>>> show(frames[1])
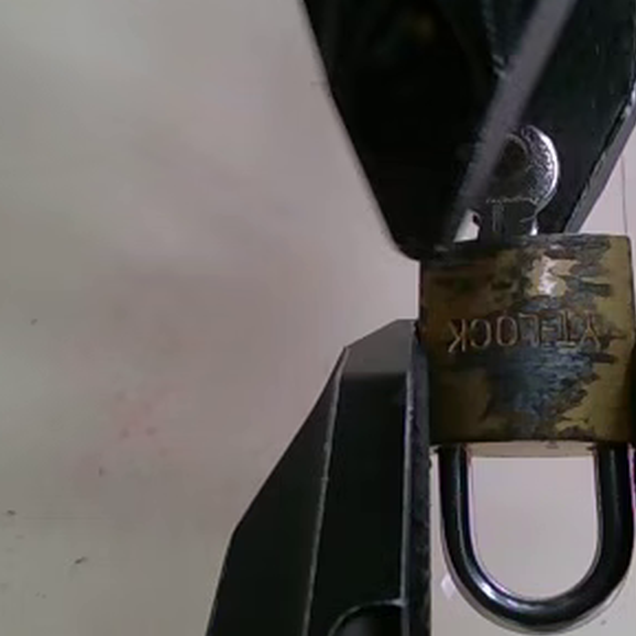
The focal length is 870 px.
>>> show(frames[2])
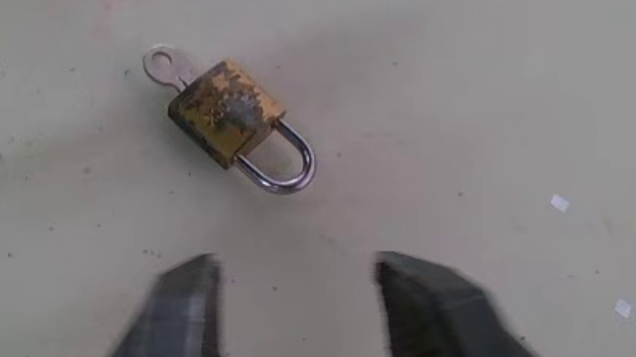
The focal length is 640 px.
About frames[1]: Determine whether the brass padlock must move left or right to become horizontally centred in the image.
Left.
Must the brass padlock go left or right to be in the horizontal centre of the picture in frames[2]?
Right.
